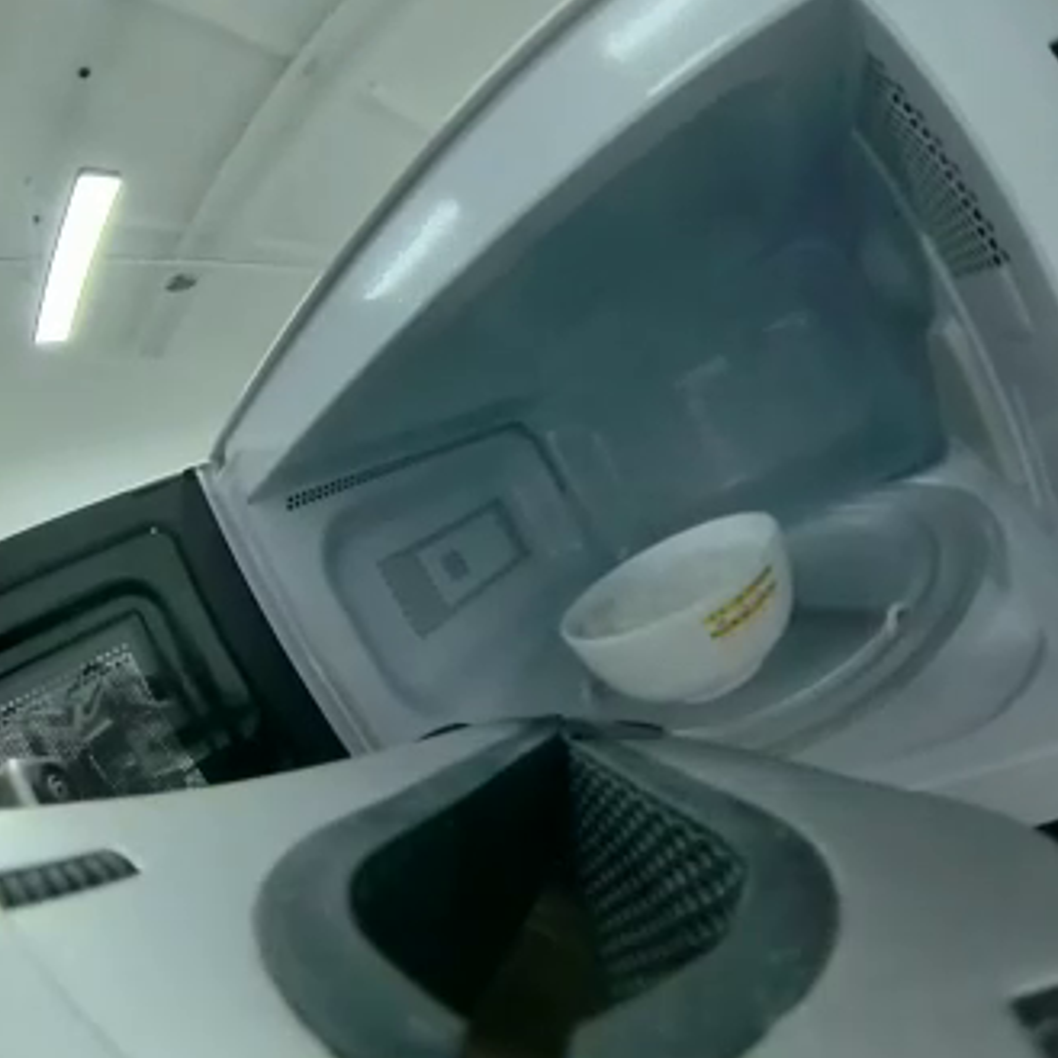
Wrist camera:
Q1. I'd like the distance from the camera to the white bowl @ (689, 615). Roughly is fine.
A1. Maybe 15 cm.

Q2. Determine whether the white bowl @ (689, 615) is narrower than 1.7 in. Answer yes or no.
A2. no

